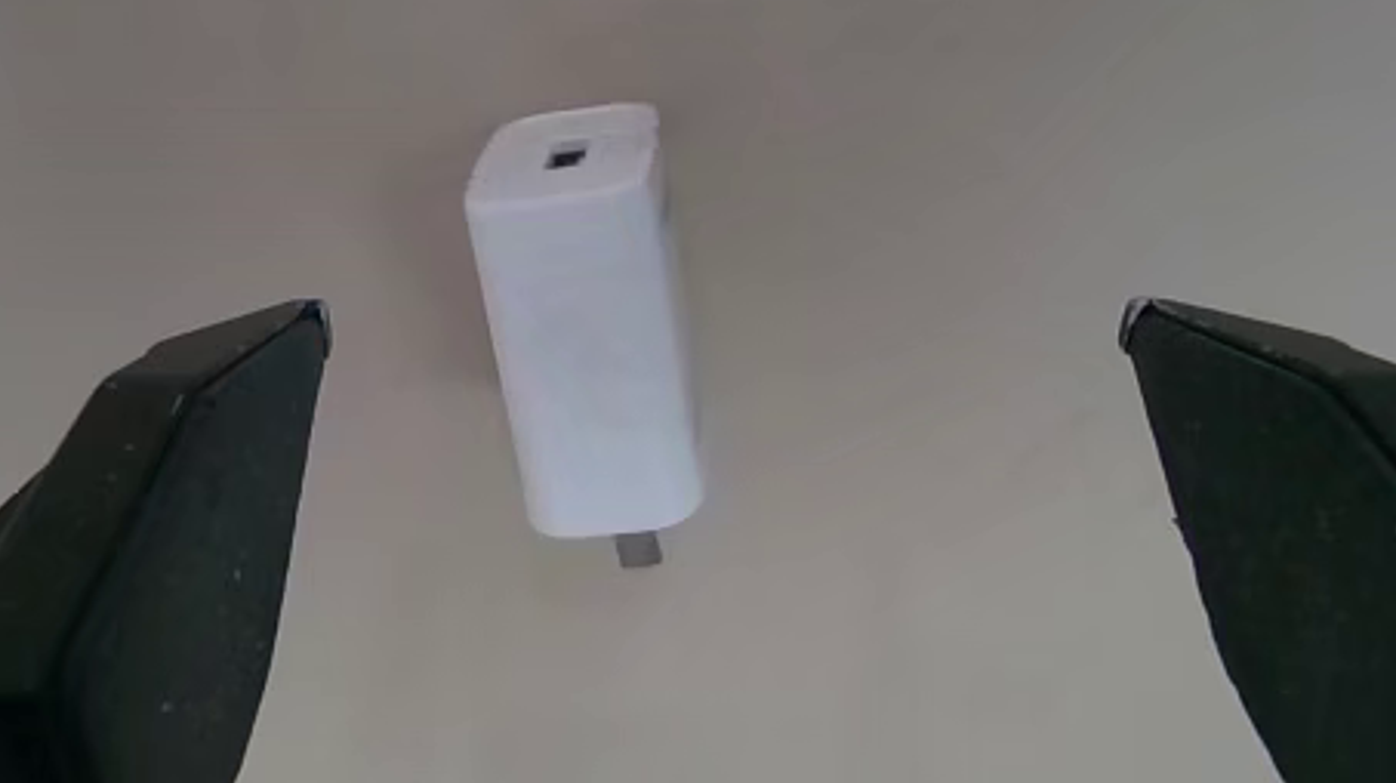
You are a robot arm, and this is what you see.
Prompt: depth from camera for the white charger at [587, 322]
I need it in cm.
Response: 15.1 cm

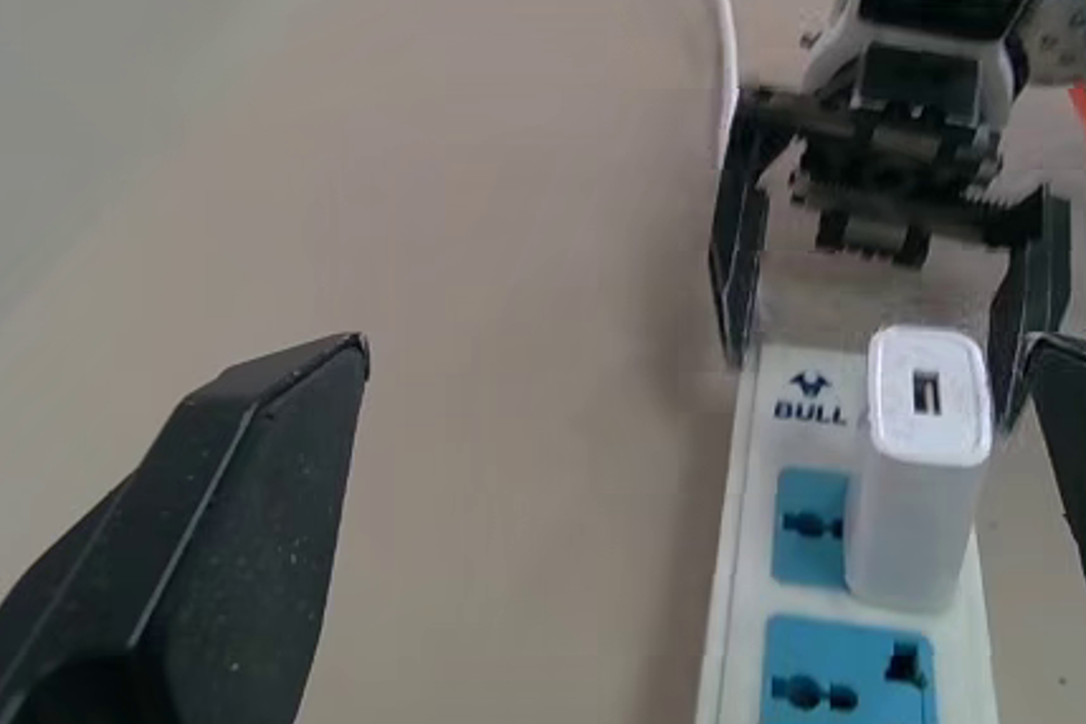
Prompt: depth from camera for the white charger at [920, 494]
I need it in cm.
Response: 19.3 cm

